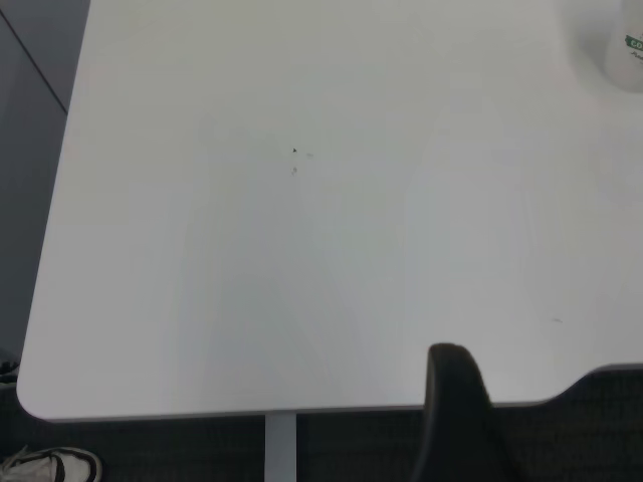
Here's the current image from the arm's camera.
[INFO] the spot at pixel [225, 246] depth value (mm): 523
[INFO] further back: the spot at pixel [511, 60] or the spot at pixel [45, 197]: spot at pixel [45, 197]
[INFO] estimated depth of the spot at pixel [5, 325] (mm): 1015
[INFO] the spot at pixel [597, 416] depth (from camera) (mm): 1243
[INFO] further back: the spot at pixel [380, 126] or the spot at pixel [396, 405]: spot at pixel [380, 126]
